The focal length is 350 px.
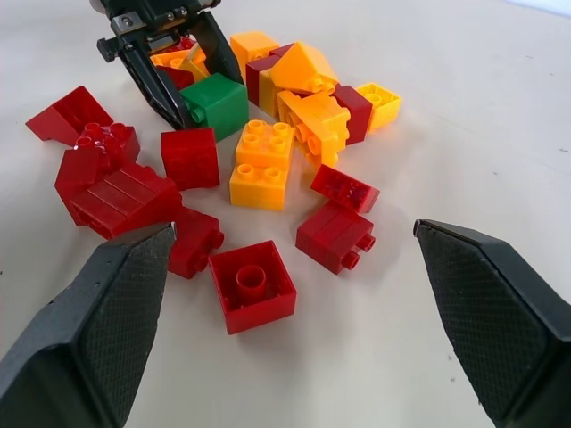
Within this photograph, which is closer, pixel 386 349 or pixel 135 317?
pixel 135 317

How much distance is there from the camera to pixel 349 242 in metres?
0.172

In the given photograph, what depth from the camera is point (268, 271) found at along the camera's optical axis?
162 mm

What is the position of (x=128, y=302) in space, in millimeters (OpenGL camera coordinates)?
(-31, -18, -71)

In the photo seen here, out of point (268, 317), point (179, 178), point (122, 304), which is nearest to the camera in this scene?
point (122, 304)

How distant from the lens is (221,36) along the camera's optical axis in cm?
24.7

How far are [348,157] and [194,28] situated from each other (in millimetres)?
143

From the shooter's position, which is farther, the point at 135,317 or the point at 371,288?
the point at 371,288

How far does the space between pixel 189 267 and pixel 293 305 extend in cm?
5.2

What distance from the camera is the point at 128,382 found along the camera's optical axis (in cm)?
7.1

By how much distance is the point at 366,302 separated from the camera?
0.168m

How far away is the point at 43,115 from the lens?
223 millimetres

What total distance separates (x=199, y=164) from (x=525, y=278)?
6.59 inches

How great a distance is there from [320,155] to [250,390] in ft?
0.443

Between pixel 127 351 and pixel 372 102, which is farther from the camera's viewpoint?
pixel 372 102

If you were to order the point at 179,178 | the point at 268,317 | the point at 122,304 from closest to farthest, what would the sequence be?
the point at 122,304, the point at 268,317, the point at 179,178

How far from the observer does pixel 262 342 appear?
154 mm

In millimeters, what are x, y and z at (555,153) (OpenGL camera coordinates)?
(194, 42, -246)

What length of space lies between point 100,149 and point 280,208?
0.103m

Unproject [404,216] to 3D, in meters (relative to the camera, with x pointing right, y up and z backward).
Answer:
(0.073, -0.002, -0.207)

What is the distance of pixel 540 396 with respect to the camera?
0.060 m

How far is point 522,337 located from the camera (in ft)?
0.203

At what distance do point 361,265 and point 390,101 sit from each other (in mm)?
138
